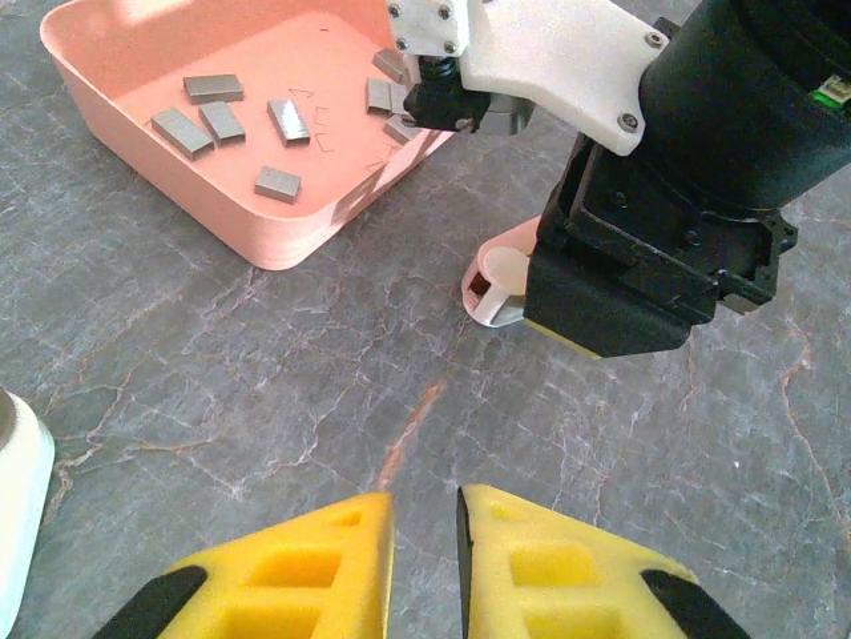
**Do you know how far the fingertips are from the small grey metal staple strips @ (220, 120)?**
8.6 inches

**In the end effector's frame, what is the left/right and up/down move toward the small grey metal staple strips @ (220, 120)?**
left 3.8 inches, then up 2.0 inches

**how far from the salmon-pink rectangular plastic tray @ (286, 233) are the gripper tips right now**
5.1 inches

